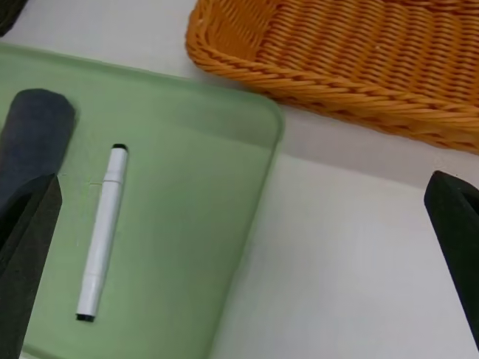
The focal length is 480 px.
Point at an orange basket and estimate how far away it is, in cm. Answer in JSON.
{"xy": [463, 43], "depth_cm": 40.7}
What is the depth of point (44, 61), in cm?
48.0
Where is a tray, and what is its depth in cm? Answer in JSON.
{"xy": [198, 130], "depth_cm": 42.3}
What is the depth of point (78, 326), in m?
0.377
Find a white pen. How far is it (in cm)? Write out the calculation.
Pixel: (109, 202)
Edges: (85, 320), (121, 144)
Size in pixels = √((121 − 85)² + (320 − 144)²) = 180 px
Physical size ≈ 15.0 cm
Depth = focal length × physical size ÷ size in pixels = 480 × 15.0 ÷ 180 = 40.0 cm
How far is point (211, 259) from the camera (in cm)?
37.9
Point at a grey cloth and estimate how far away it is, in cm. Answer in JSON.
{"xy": [40, 121], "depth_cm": 40.0}
